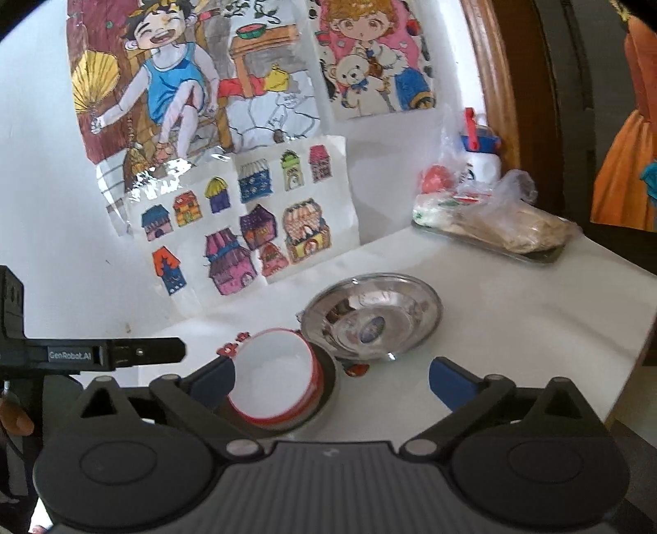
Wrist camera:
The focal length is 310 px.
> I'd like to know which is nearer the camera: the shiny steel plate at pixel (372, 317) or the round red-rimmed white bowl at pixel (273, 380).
round red-rimmed white bowl
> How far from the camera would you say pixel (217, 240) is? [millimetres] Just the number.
474
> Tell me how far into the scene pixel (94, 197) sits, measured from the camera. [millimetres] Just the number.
350
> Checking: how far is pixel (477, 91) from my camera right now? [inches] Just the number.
20.8
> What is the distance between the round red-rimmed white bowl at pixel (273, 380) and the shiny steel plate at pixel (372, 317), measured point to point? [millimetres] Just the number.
172
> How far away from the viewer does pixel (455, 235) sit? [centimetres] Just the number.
52.7
